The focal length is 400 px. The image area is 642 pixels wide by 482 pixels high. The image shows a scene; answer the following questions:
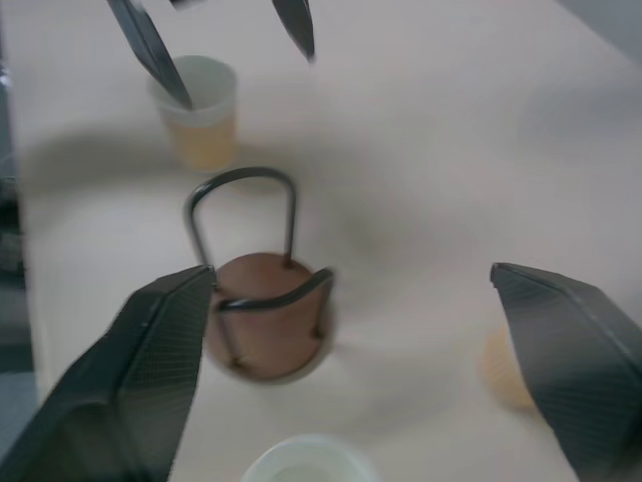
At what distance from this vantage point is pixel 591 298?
7.4cm

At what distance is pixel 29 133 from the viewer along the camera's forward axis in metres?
0.39

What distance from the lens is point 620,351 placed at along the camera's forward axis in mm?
62

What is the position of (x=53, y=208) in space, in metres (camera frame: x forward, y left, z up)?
(0.347, 0.235, 0.028)

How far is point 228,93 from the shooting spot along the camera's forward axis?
33.8 cm

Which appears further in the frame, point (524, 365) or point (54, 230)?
point (54, 230)

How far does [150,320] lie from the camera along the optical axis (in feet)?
0.22

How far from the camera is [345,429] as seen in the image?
27.7cm

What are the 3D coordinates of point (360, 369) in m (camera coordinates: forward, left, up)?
(0.301, -0.030, -0.097)

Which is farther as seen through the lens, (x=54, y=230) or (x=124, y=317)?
(x=54, y=230)

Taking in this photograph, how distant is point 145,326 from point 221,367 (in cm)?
23.7

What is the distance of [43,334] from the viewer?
29.3 cm

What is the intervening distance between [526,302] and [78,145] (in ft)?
1.38

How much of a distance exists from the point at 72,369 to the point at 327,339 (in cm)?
25.9

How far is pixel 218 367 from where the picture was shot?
0.29 m

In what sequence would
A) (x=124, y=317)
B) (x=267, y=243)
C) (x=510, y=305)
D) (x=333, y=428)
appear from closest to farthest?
(x=124, y=317), (x=510, y=305), (x=333, y=428), (x=267, y=243)

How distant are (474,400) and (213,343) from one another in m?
0.20

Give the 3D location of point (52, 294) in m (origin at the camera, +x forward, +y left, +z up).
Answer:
(0.309, 0.211, -0.042)

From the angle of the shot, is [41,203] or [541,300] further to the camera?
[41,203]

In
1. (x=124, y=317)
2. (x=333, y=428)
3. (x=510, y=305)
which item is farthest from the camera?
(x=333, y=428)

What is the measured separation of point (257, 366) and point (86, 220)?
199mm

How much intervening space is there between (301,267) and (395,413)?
13.1 centimetres

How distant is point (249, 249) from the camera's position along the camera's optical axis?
337mm
